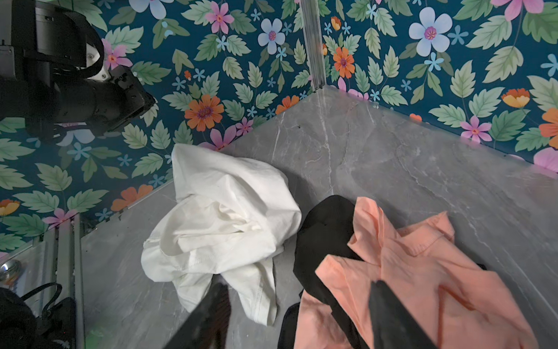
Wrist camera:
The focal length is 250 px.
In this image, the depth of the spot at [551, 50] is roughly 33.4 cm.
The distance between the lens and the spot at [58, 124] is 30.2 cm.
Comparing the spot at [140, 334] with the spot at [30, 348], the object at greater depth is the spot at [140, 334].
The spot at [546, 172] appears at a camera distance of 41.1 cm.
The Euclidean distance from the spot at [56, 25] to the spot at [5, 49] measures 5.1 cm.
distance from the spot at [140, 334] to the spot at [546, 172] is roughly 70.3 cm
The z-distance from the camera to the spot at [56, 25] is 27.7 cm.
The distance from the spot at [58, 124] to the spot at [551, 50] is 67.2 cm.
